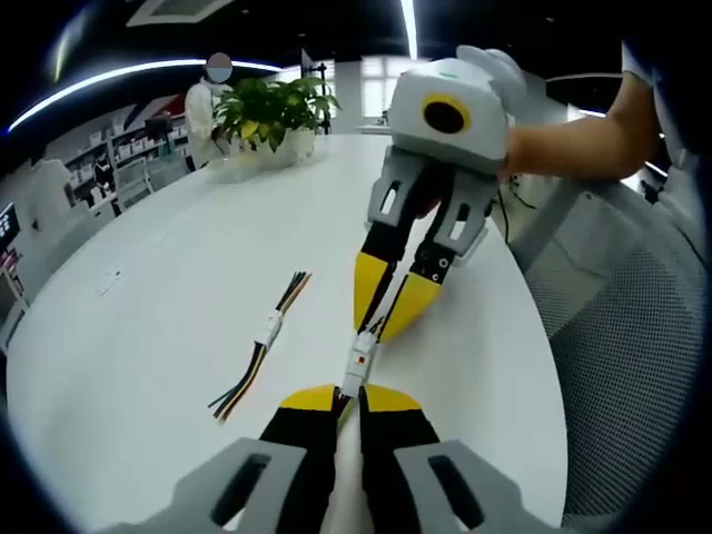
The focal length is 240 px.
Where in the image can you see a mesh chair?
(634,356)

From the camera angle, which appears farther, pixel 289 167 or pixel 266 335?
pixel 289 167

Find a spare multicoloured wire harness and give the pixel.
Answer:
(261, 342)

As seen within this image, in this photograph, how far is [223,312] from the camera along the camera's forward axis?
0.196m

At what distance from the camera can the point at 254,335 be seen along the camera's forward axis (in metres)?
0.177

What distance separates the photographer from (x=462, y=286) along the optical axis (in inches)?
8.65

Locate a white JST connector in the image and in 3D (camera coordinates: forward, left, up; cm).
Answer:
(357,363), at (13.5, -0.2, -5.2)

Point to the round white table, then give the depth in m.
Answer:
(167, 290), 0.218 m

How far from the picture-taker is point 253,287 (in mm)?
223

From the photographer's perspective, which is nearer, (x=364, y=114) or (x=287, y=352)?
(x=287, y=352)

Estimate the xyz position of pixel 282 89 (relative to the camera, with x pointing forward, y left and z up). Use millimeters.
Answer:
(481, 200, 523)

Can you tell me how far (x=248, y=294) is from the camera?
0.216 m

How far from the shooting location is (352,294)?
21.5 centimetres

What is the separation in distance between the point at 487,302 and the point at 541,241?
153mm

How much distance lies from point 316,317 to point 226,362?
0.277 ft

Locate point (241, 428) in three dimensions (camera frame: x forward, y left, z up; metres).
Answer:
(0.115, 0.072, -0.099)

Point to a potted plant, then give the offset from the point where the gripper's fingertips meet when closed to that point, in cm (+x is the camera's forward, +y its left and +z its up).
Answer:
(266, 112), offset (37.4, 23.6, 49.8)

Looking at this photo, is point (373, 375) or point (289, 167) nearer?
point (373, 375)

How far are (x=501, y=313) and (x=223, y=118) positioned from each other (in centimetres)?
84.3

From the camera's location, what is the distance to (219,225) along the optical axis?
13.68 inches

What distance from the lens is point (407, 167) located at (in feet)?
0.483

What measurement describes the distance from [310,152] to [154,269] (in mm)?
562
